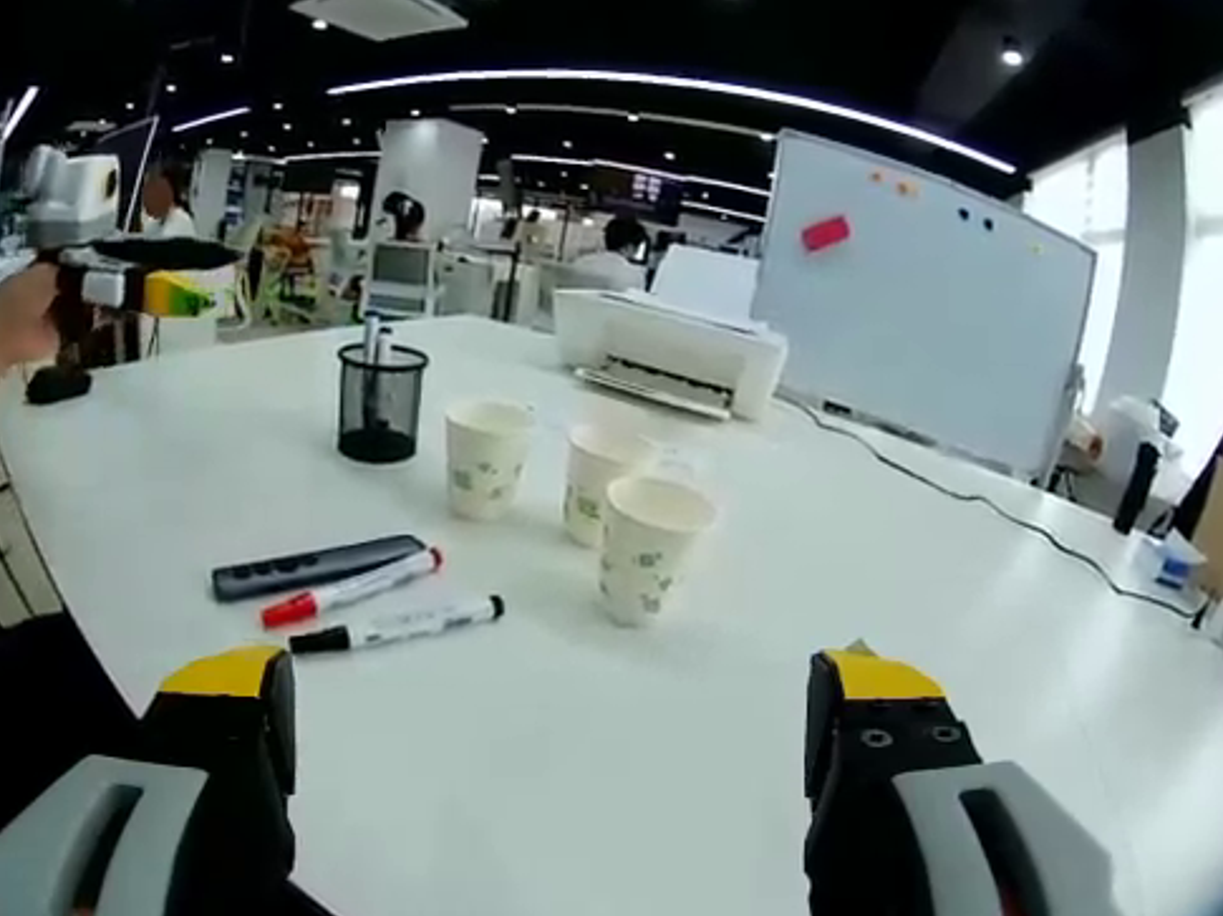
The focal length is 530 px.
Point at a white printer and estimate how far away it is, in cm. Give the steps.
Location: (634, 344)
Edge pixels: (556, 323), (777, 382)
Apparent size = sqrt((777 - 556)**2 + (382 - 323)**2) = 229 px
True size ~ 41.6 cm
Depth = focal length * true size / apparent size = 530 * 41.6 / 229 = 96.3 cm
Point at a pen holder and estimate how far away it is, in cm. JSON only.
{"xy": [382, 394], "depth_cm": 46.7}
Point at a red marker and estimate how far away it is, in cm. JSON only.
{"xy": [382, 579], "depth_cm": 31.6}
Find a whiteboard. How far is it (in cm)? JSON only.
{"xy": [936, 324], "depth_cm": 96.5}
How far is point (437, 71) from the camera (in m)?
3.965
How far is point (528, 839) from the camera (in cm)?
17.3
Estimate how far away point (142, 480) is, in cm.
35.8
